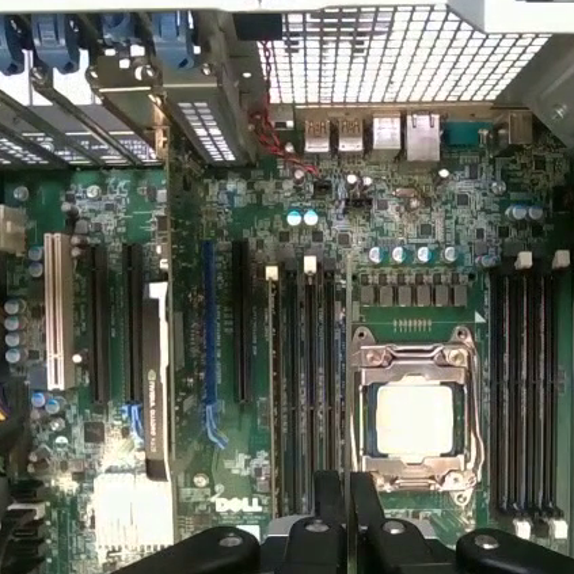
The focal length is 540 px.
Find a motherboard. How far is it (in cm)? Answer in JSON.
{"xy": [227, 334], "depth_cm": 30.4}
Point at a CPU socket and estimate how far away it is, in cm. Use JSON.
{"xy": [417, 429], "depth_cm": 29.7}
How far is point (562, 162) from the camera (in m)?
0.300
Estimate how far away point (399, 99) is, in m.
0.257
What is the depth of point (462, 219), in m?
0.301
